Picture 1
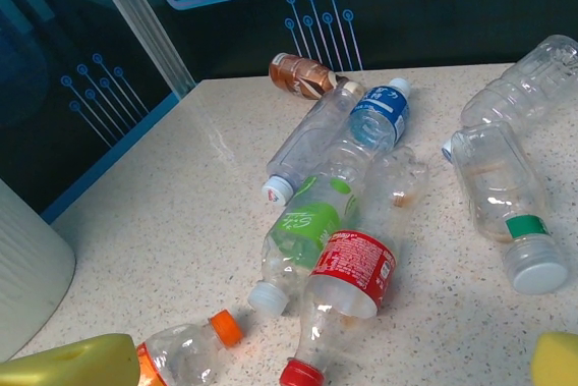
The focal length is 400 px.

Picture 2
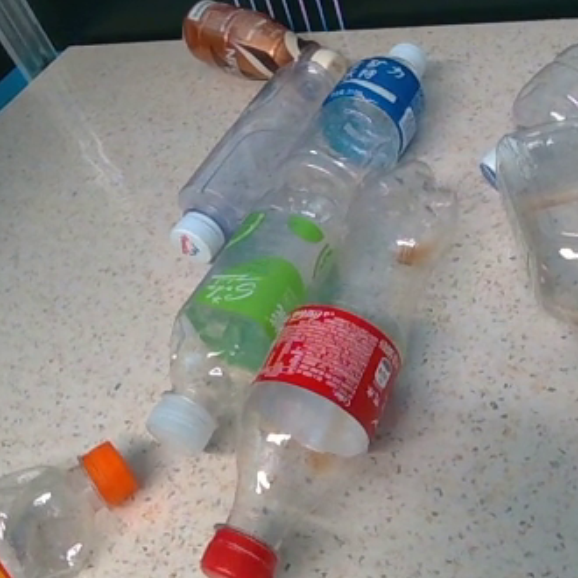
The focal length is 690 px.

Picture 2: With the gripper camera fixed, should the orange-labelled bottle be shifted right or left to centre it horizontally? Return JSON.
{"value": "right"}
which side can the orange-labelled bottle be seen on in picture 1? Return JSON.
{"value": "left"}
